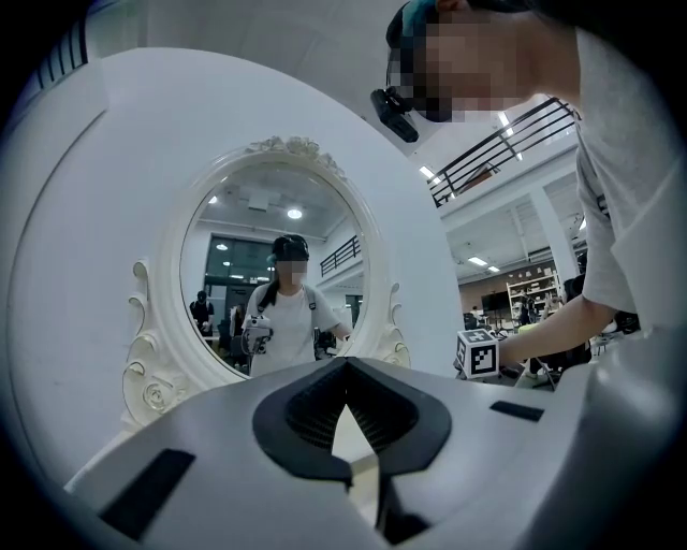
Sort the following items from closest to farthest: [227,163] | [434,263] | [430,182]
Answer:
[227,163]
[434,263]
[430,182]

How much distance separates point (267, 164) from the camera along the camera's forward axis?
379mm

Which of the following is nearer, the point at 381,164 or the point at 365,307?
the point at 365,307

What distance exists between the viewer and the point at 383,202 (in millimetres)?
570

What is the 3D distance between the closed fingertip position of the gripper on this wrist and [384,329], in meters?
0.326

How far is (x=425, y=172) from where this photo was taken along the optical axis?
405.5cm

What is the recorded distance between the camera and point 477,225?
2.456 metres

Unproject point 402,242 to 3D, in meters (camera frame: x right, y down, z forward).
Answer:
(0.211, -0.119, 0.556)

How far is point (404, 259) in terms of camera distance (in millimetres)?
535

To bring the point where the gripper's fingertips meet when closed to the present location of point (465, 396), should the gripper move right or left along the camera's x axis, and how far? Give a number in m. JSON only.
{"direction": "right", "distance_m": 0.044}

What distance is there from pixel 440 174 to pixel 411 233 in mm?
3335

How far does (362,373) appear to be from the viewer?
0.086 m

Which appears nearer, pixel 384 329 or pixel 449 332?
pixel 384 329

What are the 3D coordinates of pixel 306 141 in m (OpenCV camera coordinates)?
(-0.111, -0.409, 0.404)

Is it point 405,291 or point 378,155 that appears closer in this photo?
point 405,291

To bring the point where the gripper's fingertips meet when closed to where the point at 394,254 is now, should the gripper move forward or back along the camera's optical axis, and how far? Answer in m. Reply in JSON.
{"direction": "forward", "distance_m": 0.400}

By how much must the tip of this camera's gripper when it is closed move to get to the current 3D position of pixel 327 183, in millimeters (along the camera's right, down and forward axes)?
(-56, -346, 361)

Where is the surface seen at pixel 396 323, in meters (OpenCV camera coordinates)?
(0.152, 0.138, 0.437)

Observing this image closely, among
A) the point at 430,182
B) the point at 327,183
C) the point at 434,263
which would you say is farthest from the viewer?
the point at 430,182

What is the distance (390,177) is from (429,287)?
52.4 cm

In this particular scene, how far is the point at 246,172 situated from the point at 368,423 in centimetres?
52.5

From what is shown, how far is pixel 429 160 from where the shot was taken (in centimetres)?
366.4

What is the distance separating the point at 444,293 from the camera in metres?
0.638

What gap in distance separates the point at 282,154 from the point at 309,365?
20.36 inches

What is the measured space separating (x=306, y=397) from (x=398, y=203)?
2.358 feet

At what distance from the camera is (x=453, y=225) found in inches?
101.55

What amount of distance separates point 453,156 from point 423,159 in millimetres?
882
